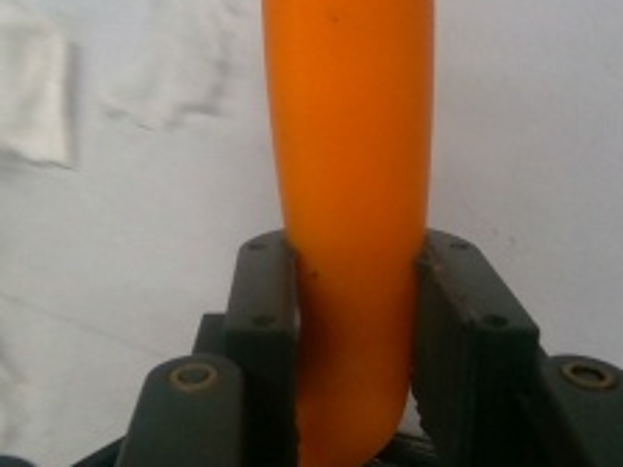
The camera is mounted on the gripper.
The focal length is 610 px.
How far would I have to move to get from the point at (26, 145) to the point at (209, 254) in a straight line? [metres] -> The distance is about 0.074 metres.
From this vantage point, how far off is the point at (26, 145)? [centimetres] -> Depth: 19.2 centimetres.
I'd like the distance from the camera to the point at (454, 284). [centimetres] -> I'd estimate 8.5 centimetres.
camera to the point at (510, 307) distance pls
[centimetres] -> Estimated at 7.9 centimetres.
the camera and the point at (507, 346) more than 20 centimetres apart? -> No
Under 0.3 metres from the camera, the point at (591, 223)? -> Yes
